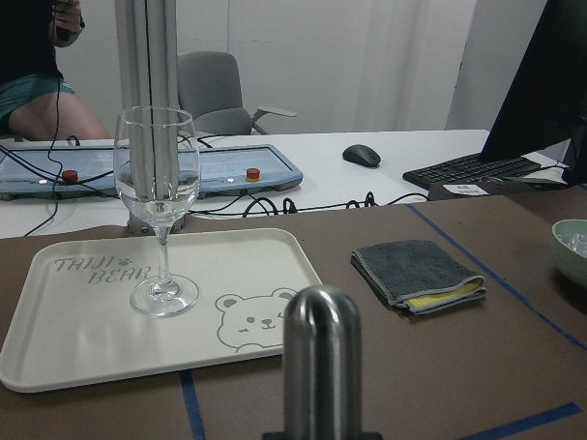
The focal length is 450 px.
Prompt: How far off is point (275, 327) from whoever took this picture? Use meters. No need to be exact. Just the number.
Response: 0.45

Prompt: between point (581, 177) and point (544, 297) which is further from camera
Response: point (581, 177)

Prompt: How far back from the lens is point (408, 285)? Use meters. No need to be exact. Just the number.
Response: 0.51

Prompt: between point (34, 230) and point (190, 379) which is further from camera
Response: point (34, 230)

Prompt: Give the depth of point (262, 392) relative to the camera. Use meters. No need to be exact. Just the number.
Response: 0.38

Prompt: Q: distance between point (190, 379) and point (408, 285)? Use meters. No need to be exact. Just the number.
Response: 0.26

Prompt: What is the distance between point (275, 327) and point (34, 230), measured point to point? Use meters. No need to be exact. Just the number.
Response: 0.55

